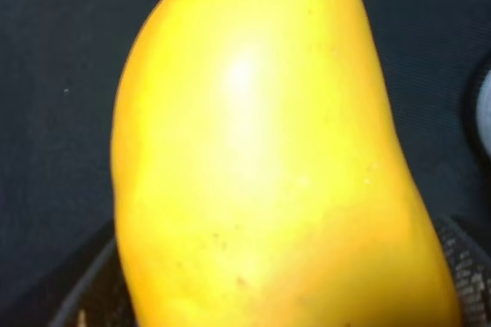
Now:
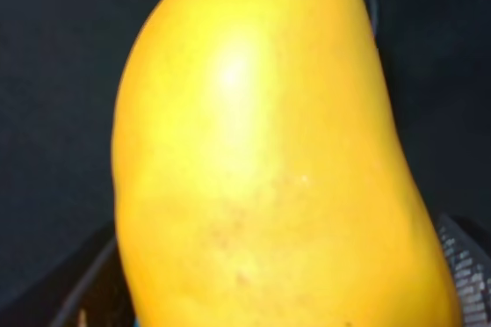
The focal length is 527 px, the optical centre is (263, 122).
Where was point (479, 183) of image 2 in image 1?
out of view
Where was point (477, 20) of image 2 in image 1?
out of view
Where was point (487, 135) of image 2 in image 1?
out of view
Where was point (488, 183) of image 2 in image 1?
out of view
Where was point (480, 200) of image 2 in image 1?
out of view
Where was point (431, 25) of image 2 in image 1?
out of view
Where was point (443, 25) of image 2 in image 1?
out of view
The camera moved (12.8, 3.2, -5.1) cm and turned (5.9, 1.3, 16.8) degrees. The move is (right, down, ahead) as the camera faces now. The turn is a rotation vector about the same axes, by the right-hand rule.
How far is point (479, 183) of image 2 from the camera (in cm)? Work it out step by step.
Same point in image 1: out of view, so can't triangulate
Depth ≈ 35.6 cm
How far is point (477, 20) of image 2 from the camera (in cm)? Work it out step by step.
Same point in image 1: out of view, so can't triangulate
Depth ≈ 35.3 cm
